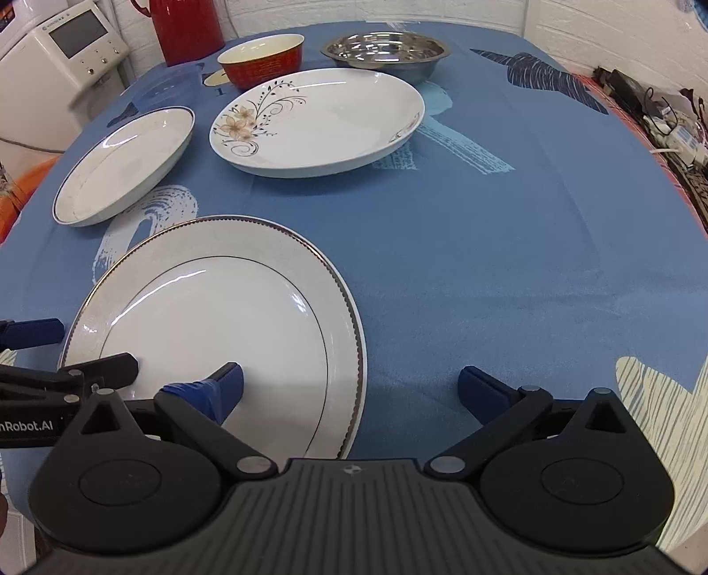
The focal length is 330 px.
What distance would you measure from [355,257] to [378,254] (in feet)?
0.046

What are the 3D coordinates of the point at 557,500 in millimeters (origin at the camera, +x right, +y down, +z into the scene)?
(35, 37, 40)

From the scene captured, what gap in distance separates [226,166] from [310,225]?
0.372 feet

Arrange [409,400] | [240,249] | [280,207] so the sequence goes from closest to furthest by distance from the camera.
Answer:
[409,400]
[240,249]
[280,207]

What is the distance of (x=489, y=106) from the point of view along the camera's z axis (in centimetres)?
29.0

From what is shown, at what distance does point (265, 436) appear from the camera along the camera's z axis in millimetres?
136

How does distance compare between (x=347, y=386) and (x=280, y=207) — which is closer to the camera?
(x=347, y=386)

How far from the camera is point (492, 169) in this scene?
0.232m

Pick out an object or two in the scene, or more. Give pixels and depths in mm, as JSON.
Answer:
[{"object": "steel bowl", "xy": [385, 51], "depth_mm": 321}, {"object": "blue tablecloth", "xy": [508, 247], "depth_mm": 191}, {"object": "flowered plate", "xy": [319, 124], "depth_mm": 272}]

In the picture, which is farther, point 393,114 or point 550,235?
point 393,114

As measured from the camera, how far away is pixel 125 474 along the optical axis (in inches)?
1.71

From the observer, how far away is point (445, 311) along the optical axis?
0.171 m

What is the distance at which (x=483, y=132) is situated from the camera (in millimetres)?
261

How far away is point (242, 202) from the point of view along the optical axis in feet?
0.743

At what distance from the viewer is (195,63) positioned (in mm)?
477

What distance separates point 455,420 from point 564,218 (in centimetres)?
16.7

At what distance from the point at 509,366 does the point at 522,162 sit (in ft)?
0.588

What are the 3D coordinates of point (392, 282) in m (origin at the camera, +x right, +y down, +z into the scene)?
(0.021, -0.003, 0.183)
